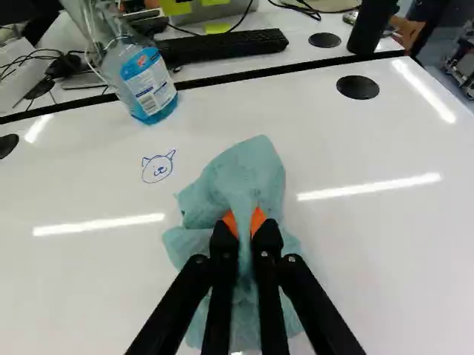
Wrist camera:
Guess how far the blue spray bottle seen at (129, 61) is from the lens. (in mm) 289 millimeters.
